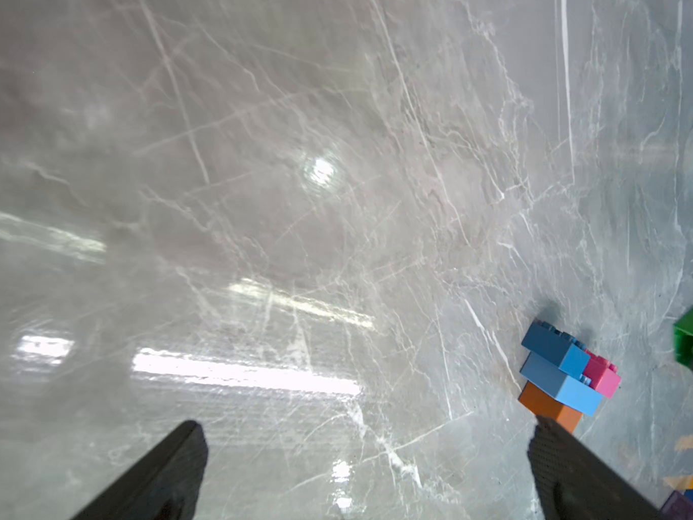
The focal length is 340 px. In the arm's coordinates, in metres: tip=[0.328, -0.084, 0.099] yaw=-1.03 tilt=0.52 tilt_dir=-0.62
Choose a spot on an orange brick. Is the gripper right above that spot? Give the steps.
Orange brick: at (537, 401)
Where the gripper would land: (290, 311)
Offset right in the image ≈ 0.185 m
Offset up in the image ≈ -0.106 m
Image right, in the arm's axes = (cos(yaw), sin(yaw)) = (cos(-1.03), sin(-1.03)) = (0.515, -0.857)
Image up, in the arm's axes = (-sin(yaw), cos(yaw)) = (0.857, 0.515)
Move = offset right × image right + offset up × image up = 0.185 × (0.515, -0.857) + (-0.106) × (0.857, 0.515) = (0.004, -0.213) m
Goal = tip + move = (0.328, -0.084) + (0.004, -0.213) = (0.332, -0.297) m
Distance to move = √(0.004² + (-0.213)²) = 0.213 m
Lined up (within 0.02 m)? 0.213 ≥ 0.02, so no
